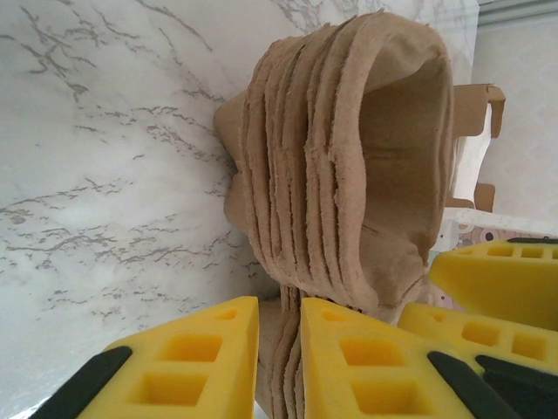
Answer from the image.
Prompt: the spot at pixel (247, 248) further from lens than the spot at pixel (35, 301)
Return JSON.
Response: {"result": true}

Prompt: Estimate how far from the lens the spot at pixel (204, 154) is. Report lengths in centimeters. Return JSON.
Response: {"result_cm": 15.8}

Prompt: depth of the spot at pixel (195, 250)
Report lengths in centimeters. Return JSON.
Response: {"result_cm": 16.1}

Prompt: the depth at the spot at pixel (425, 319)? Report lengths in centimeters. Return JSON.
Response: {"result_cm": 11.8}

